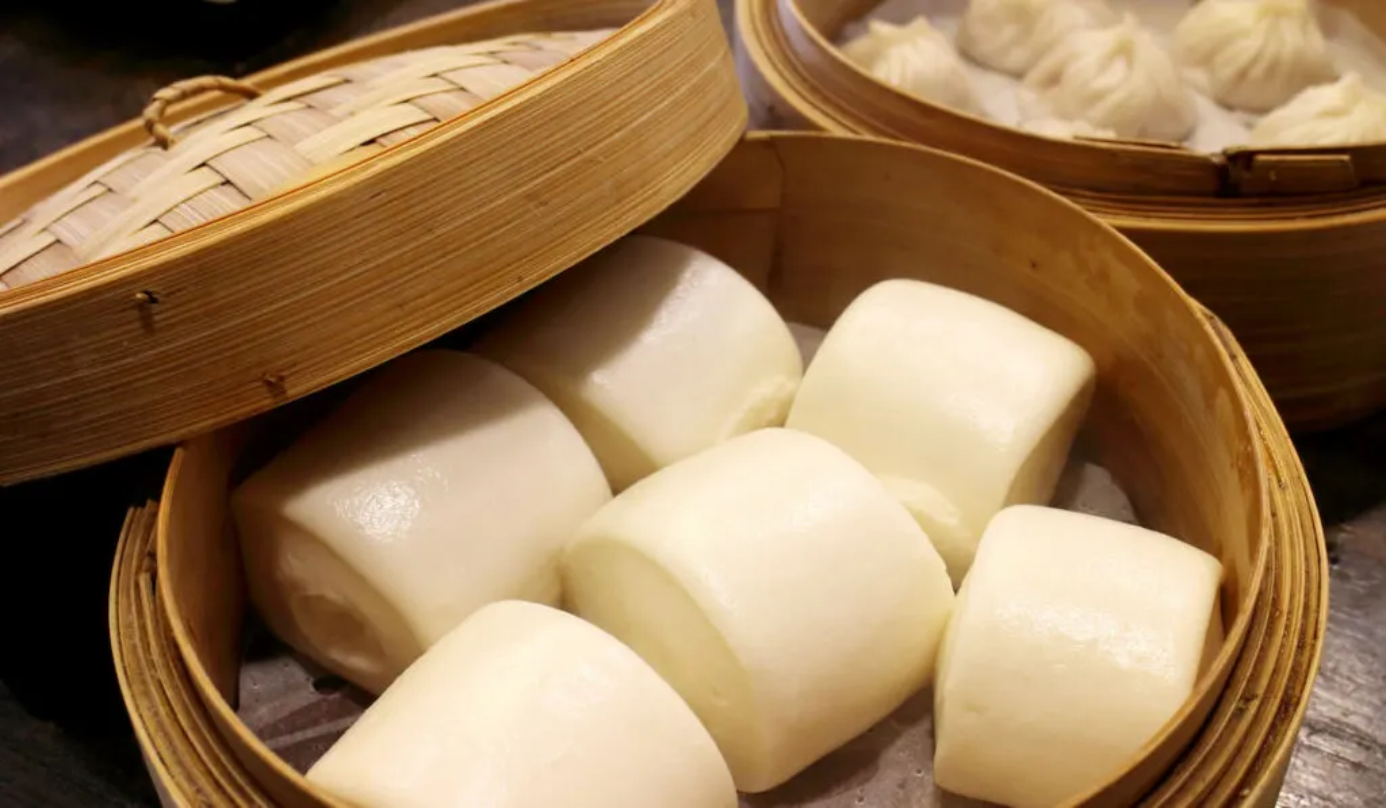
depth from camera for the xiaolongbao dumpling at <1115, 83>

About 16.7 inches

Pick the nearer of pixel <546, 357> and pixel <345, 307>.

Pixel <345, 307>

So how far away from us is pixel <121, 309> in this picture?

About 10.4 inches

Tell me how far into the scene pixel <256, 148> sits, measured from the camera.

About 11.7 inches

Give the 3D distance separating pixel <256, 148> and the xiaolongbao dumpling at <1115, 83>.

About 9.7 inches

